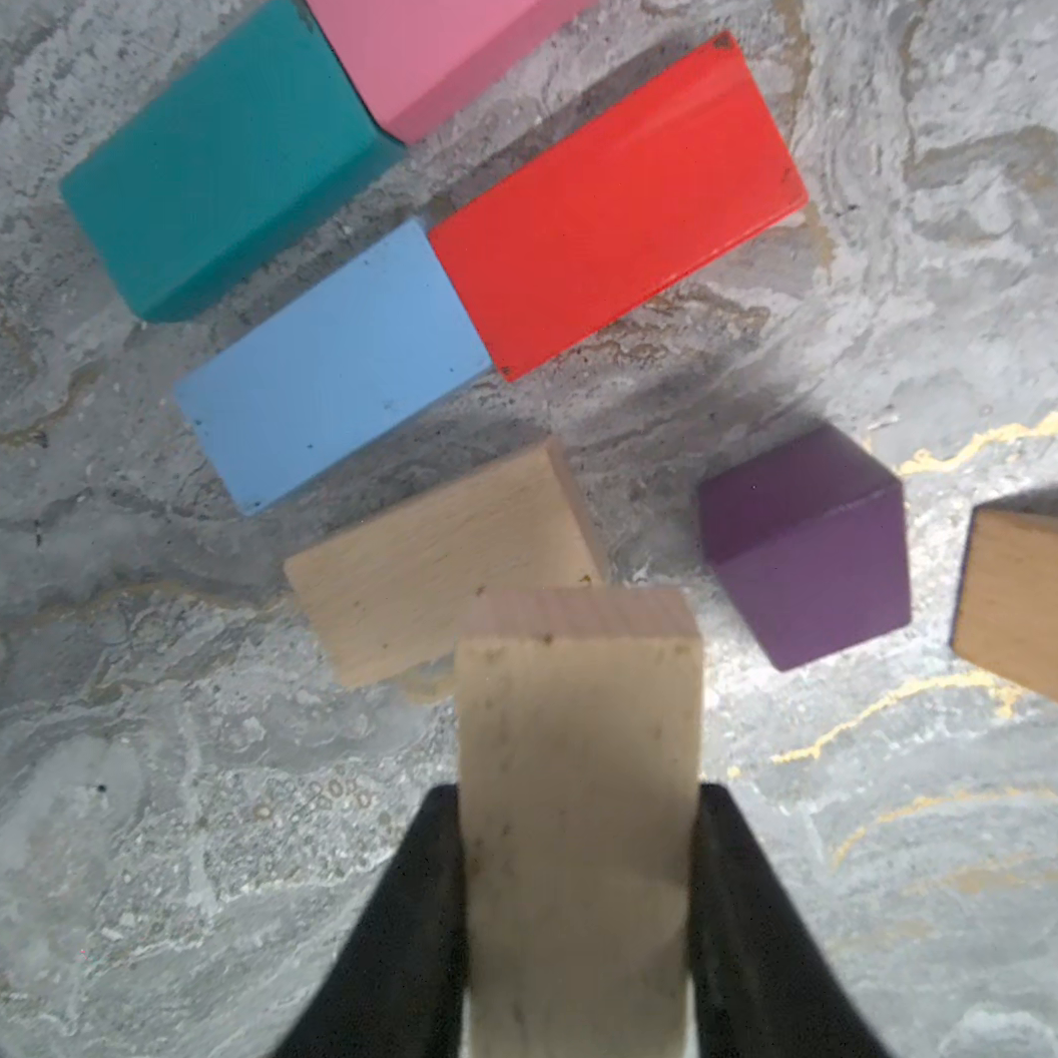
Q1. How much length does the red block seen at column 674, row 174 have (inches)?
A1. 2.3 inches

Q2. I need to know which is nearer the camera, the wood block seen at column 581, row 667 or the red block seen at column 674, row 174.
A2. the wood block

